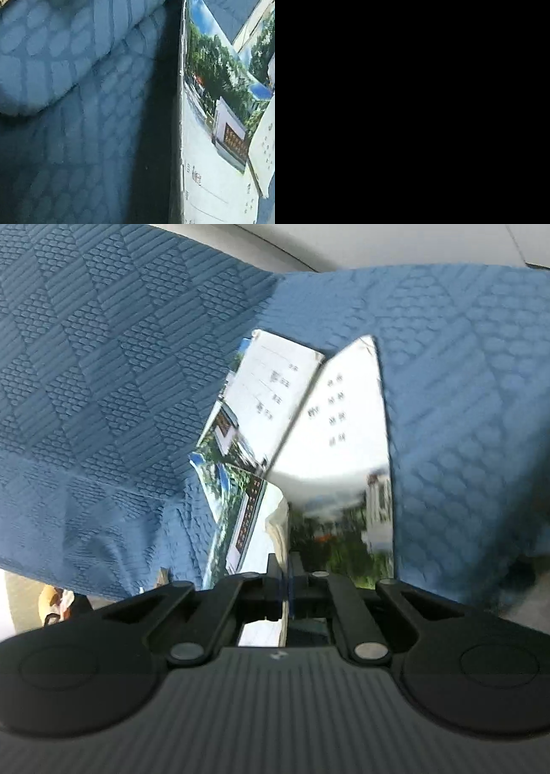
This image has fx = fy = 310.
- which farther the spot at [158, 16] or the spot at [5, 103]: The spot at [158, 16].
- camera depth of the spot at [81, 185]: 7.0 inches.
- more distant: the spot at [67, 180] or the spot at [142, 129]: The spot at [142, 129].
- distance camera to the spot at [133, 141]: 8.0 inches.
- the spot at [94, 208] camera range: 7.3 inches.
